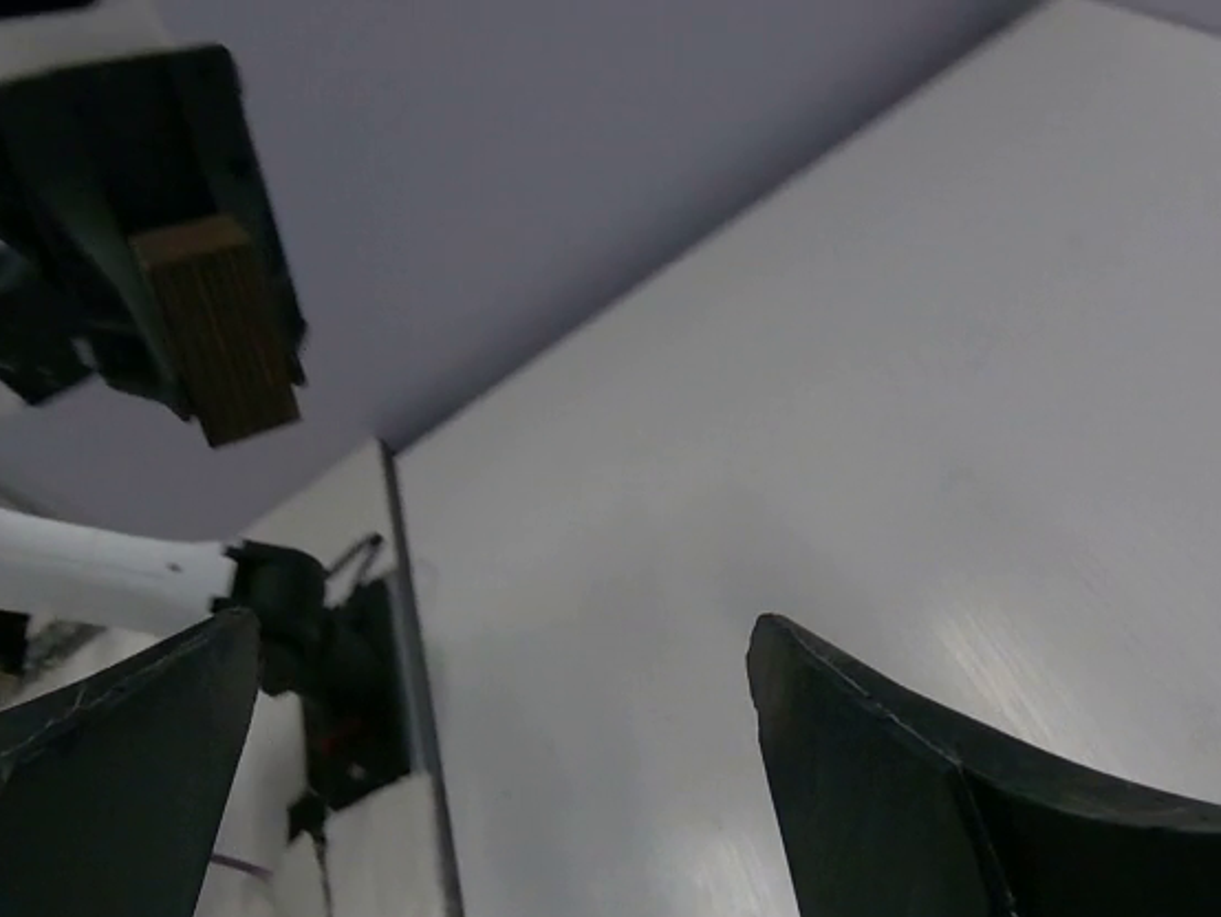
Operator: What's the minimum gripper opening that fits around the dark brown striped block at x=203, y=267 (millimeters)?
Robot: 32 millimeters
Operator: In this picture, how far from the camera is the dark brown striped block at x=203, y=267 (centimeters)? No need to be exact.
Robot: 24 centimeters
